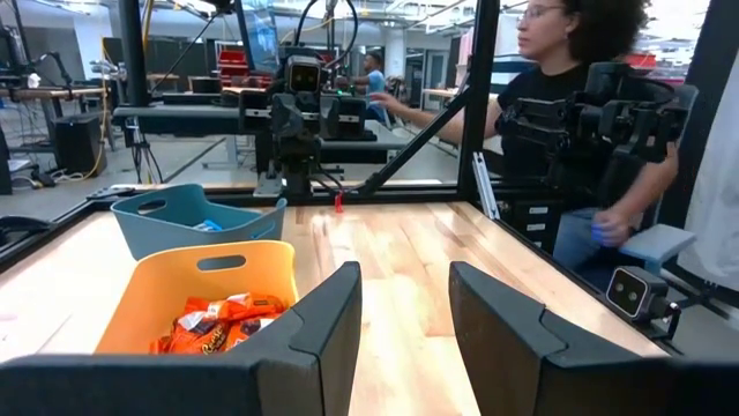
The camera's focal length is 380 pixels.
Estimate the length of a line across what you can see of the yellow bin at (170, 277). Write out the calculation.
Actual size ≈ 15.8 cm
Edges: (113, 315), (293, 256)
Size in the image = sqrt((293 - 113)^2 + (315 - 256)^2) = 189 px
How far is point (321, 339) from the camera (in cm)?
6.3
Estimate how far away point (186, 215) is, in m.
0.579
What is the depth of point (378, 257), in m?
0.548
